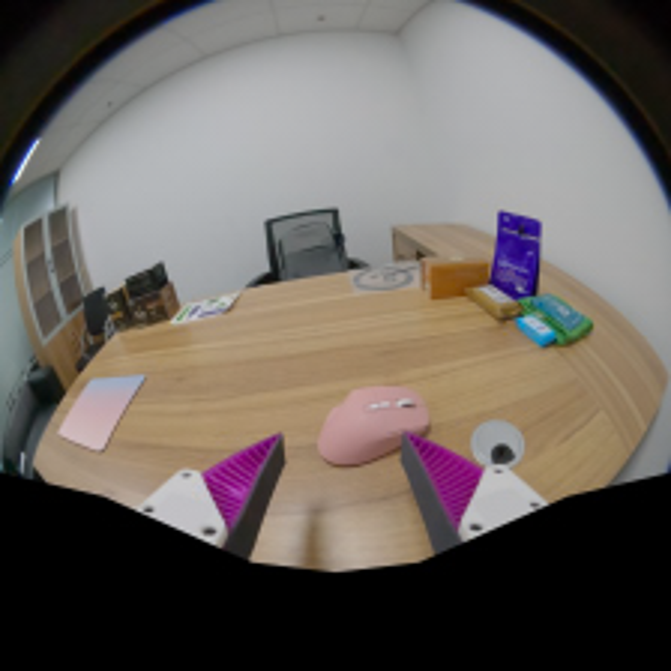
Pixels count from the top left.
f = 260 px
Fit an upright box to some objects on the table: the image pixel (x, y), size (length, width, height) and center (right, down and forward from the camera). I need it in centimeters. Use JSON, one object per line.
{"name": "pink computer mouse", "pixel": [363, 426], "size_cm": [12.1, 5.9, 4.3], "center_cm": [4.0, 9.3, 25.8]}

